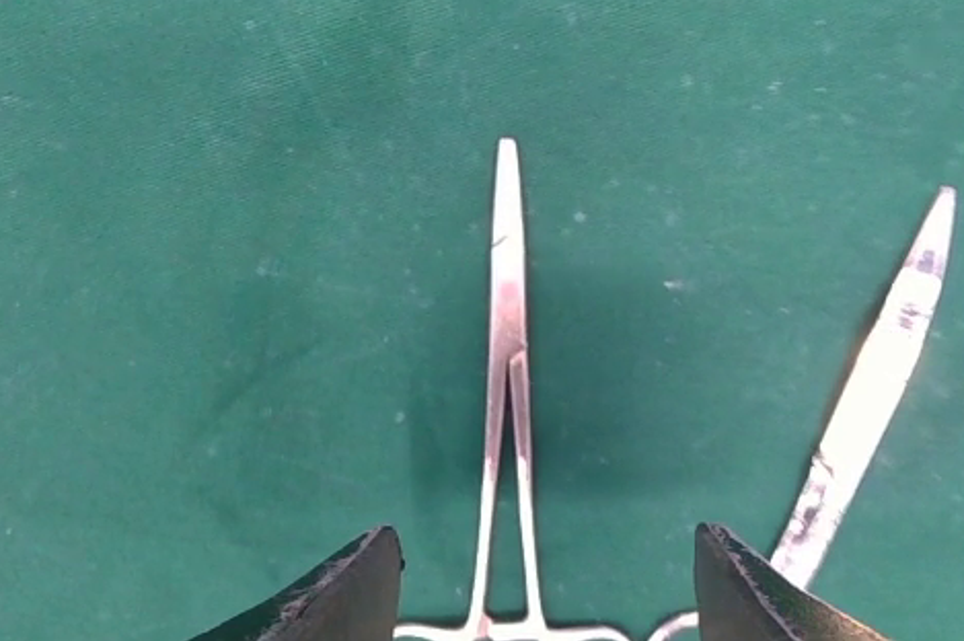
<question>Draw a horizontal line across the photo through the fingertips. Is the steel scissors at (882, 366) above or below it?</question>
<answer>above</answer>
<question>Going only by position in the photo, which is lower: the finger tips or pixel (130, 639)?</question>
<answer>pixel (130, 639)</answer>
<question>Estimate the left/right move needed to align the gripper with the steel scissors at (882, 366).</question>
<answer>right 72 millimetres</answer>
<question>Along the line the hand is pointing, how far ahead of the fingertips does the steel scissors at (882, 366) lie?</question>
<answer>42 millimetres</answer>
